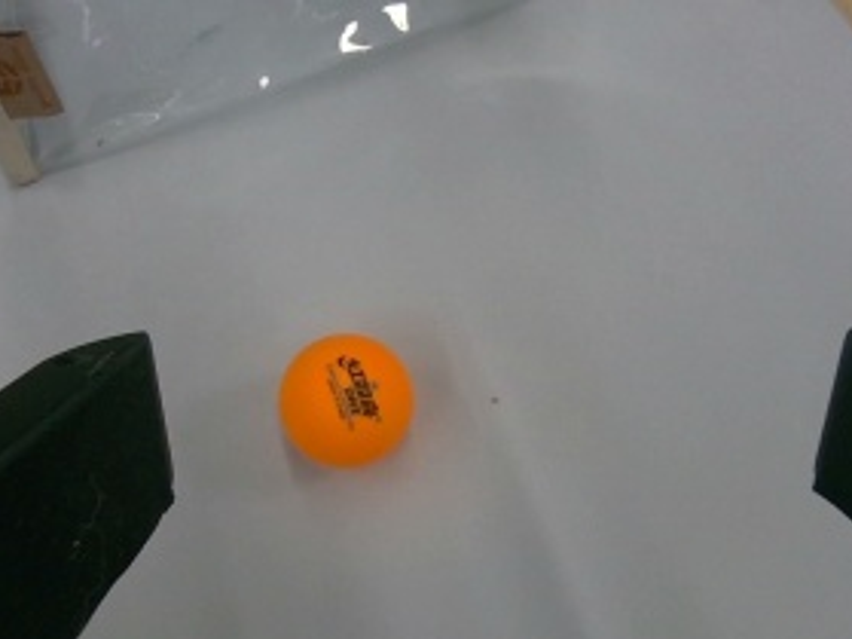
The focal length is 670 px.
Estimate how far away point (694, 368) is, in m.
0.225
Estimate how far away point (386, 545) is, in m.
0.205
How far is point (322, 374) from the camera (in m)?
0.184
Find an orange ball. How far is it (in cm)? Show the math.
Location: (343, 386)
Edges: (298, 448), (393, 353)
Apparent size = √((393 − 298)² + (448 − 353)²) = 134 px
Physical size ≈ 3.8 cm
Distance = focal length × physical size / apparent size = 670 × 3.8 / 134 = 19.0 cm
